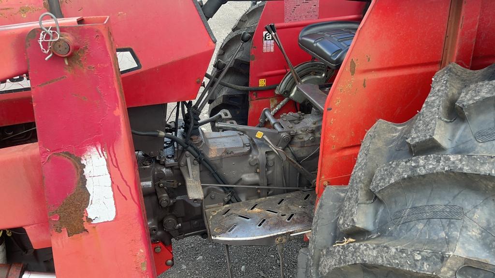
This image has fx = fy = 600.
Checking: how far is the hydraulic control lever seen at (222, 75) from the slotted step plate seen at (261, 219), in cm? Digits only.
75.8
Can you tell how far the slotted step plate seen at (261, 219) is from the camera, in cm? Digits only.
267.2
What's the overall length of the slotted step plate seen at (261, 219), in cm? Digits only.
47.4
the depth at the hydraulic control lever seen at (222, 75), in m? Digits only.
2.968
